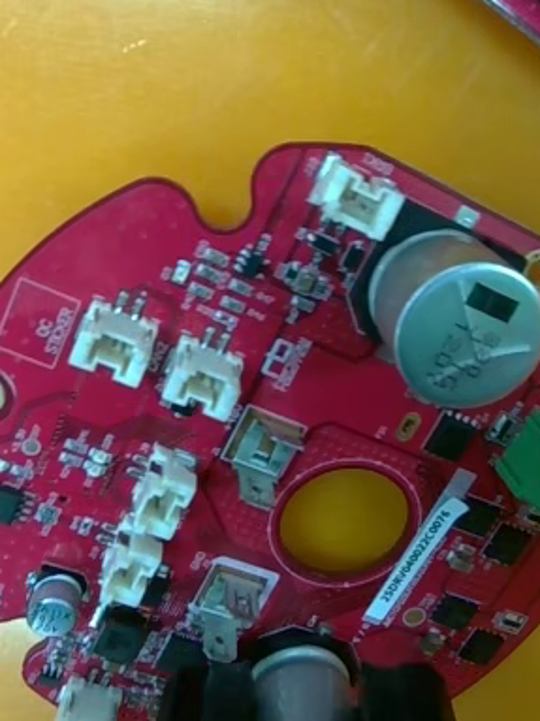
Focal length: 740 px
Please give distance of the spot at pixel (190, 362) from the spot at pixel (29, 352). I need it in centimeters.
1.9 cm
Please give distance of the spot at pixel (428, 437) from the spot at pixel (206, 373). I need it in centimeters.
3.1 cm
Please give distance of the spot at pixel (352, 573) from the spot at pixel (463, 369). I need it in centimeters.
4.4 cm
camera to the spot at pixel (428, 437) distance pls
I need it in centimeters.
9.8 cm
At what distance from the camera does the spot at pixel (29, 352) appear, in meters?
0.090 m
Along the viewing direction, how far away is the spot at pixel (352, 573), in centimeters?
10.8 cm
